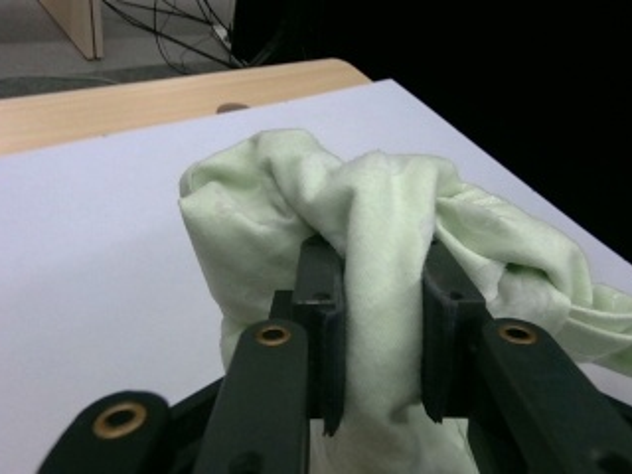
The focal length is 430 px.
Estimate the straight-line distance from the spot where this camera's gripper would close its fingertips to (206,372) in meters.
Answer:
0.192

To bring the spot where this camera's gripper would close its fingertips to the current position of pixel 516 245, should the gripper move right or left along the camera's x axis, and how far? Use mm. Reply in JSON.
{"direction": "right", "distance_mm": 30}

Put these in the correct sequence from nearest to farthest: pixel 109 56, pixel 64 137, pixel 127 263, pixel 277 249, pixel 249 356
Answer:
pixel 249 356 < pixel 277 249 < pixel 127 263 < pixel 64 137 < pixel 109 56

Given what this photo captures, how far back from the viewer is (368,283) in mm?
82

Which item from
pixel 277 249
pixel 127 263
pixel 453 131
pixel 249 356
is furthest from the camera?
pixel 453 131

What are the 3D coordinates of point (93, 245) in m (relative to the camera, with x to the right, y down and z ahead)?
(-0.156, 0.006, 0.306)

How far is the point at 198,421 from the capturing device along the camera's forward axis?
67 mm

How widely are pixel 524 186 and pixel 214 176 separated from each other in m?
0.485

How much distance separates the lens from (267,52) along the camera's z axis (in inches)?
57.61

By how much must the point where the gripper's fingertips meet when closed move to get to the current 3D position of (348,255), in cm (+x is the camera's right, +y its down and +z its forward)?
(-0.8, -0.4, -2.7)

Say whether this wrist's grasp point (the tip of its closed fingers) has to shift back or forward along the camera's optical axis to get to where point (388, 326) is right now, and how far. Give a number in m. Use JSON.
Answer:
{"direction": "back", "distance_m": 0.033}

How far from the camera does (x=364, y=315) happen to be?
8.0 cm

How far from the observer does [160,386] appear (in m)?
0.256

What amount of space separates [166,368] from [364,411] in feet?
0.706

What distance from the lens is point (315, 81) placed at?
0.587 metres

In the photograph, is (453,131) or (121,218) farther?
(453,131)

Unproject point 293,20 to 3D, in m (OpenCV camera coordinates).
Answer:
(-0.071, -0.689, 1.365)

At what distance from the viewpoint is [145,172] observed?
0.365 m

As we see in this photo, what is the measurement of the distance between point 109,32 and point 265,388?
2.081m

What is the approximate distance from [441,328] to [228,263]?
59mm

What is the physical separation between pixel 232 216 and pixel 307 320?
3.9 centimetres

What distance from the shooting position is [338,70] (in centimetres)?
63.2

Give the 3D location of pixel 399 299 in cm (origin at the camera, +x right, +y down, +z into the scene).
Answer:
(1.6, 1.2, 8.1)

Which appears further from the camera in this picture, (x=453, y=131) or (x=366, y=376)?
(x=453, y=131)

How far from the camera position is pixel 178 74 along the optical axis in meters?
1.677

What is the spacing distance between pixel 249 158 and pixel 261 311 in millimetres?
44

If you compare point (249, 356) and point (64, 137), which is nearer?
point (249, 356)
